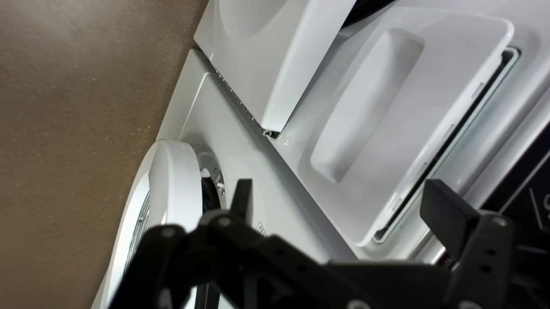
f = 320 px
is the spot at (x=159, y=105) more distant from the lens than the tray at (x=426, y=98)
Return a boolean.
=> true
